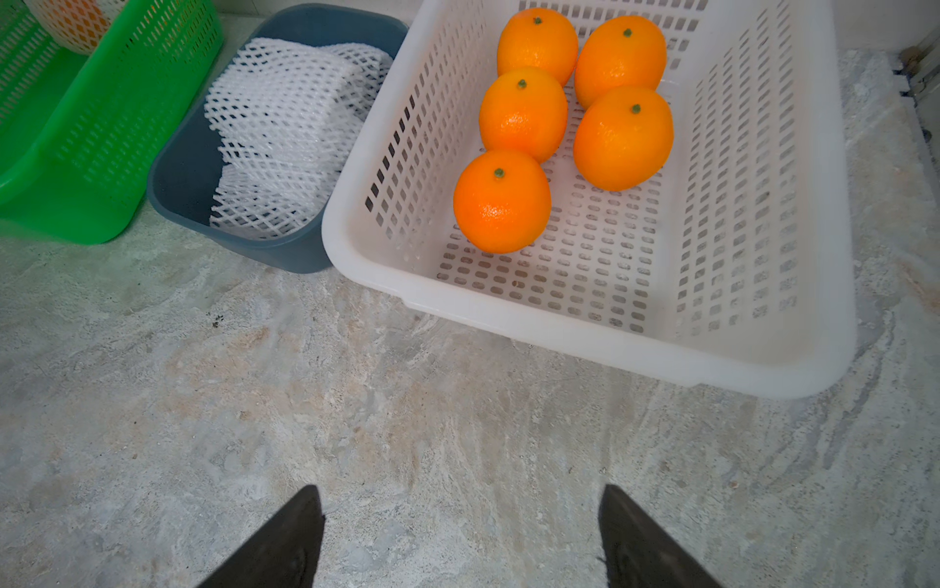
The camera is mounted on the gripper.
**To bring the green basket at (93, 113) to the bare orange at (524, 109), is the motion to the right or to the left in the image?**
Right

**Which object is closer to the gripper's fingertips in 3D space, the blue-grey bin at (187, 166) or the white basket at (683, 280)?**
The white basket

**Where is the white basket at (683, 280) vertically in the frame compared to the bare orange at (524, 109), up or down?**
Down

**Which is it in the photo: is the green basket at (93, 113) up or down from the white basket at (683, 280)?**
Up

